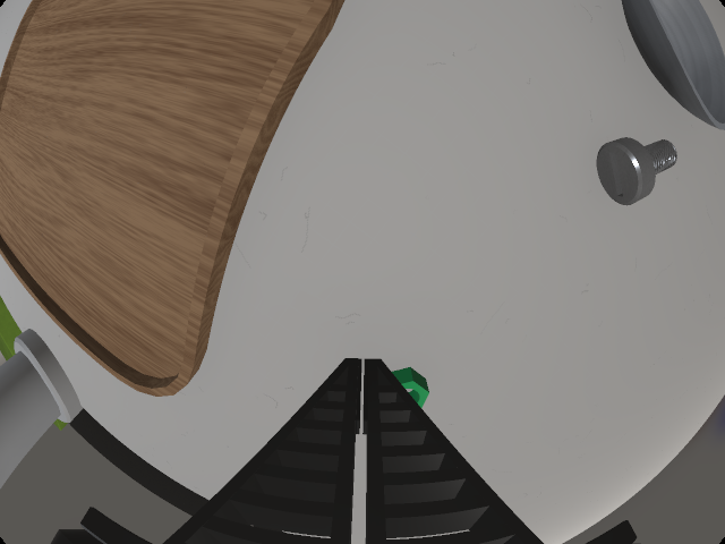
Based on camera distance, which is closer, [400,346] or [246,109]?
[246,109]

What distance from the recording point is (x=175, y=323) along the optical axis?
0.306 ft

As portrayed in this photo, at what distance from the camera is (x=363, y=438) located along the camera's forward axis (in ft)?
0.376

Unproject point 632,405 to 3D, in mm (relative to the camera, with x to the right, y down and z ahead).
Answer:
(196, 97, 117)

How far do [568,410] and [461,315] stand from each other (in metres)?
0.103

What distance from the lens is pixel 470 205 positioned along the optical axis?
0.080 m

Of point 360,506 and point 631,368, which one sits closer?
point 631,368

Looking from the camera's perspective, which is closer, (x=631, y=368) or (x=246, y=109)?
(x=246, y=109)

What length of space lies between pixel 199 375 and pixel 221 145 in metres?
0.097

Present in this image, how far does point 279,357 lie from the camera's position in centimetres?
10.0

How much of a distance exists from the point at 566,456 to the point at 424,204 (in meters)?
0.204

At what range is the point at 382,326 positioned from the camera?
0.310 feet

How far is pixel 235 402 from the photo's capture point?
0.360ft

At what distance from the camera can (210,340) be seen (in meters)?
0.099

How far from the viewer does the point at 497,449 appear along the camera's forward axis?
0.394 feet

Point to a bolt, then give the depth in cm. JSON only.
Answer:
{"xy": [632, 168], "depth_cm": 5.4}

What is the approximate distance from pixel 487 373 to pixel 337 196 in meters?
0.089

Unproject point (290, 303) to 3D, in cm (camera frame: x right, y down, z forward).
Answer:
(-2.4, 1.1, 9.2)
